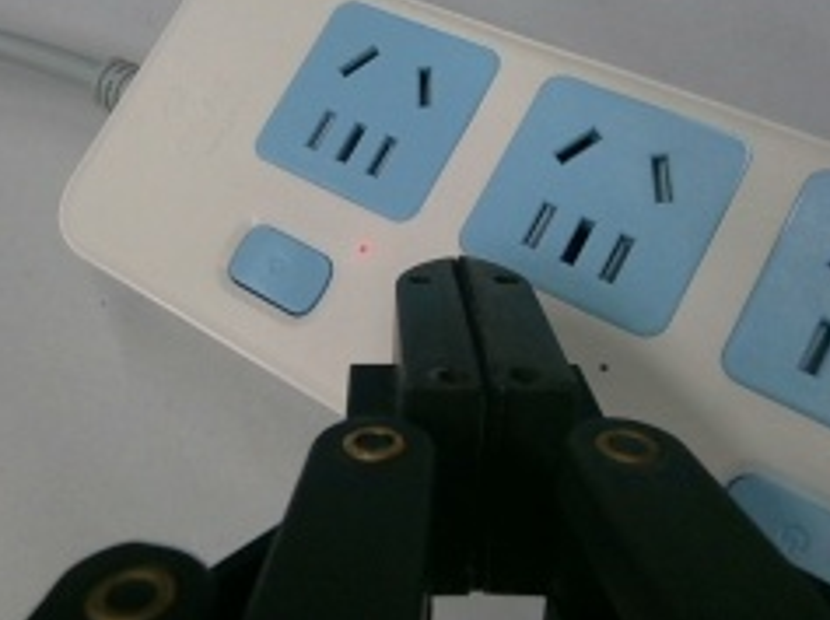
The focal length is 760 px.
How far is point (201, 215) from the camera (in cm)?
13.6
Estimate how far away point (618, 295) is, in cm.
11.2
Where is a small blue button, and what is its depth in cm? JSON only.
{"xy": [278, 267], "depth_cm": 12.8}
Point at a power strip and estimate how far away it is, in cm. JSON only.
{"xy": [814, 306], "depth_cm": 10.4}
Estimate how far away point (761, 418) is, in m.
0.102
